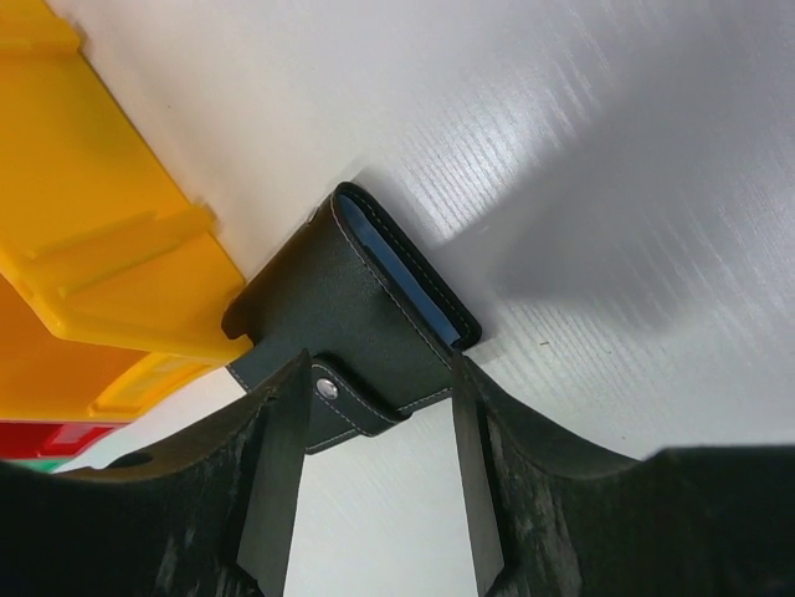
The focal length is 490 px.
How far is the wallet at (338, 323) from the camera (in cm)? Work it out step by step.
True size ≈ 7.7 cm
Edge pixels: (273, 258), (422, 407)
Size in pixels = √((422 - 273)² + (407 - 258)²) = 211 px
Depth = focal length × true size / size in pixels = 490 × 7.7 / 211 = 17.9 cm
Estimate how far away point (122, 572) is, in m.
0.053
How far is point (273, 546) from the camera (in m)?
0.101
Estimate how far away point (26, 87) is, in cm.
17.4
